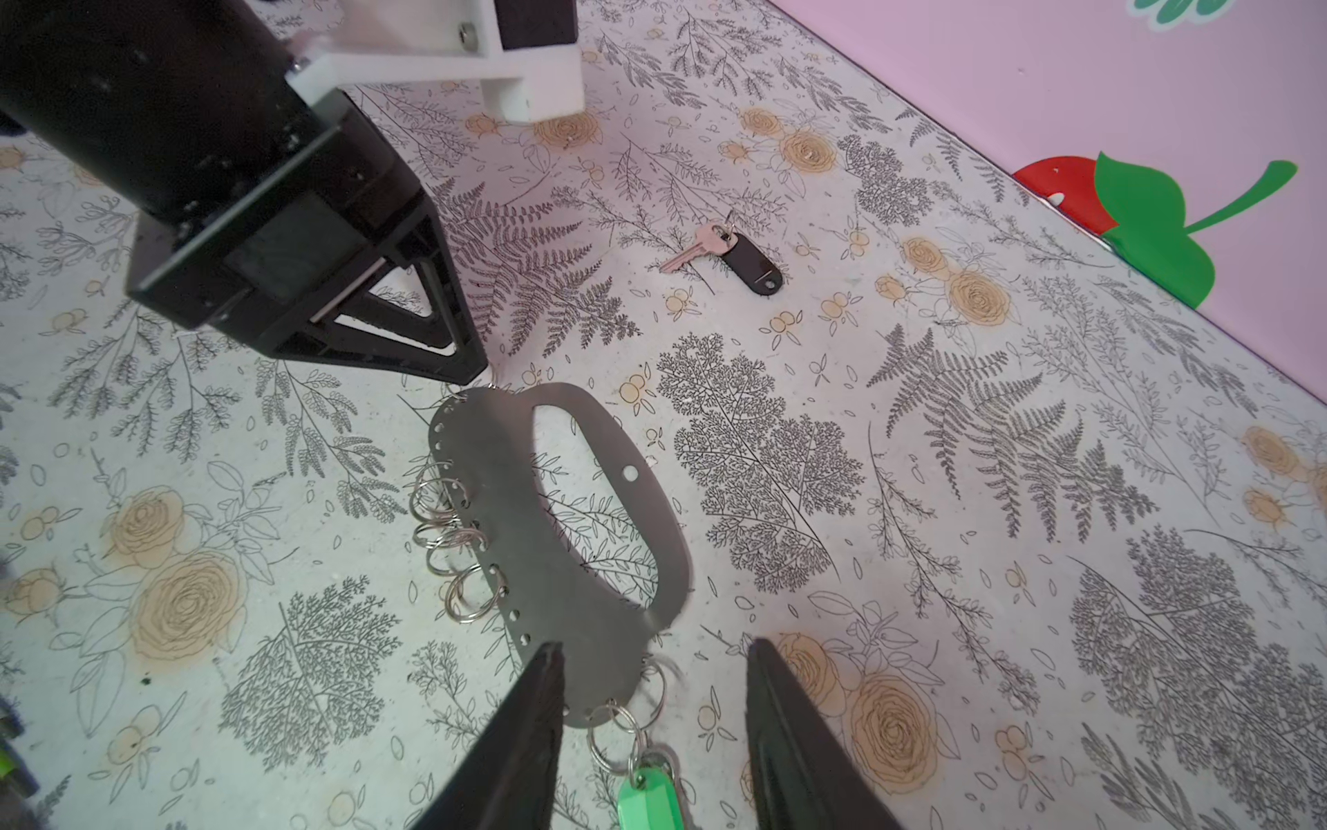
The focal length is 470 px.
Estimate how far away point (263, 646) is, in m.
0.183
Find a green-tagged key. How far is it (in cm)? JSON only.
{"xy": [647, 802], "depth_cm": 17.0}
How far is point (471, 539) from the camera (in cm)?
20.6
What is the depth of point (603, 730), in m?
0.182
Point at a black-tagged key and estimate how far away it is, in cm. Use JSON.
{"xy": [757, 272], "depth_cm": 28.1}
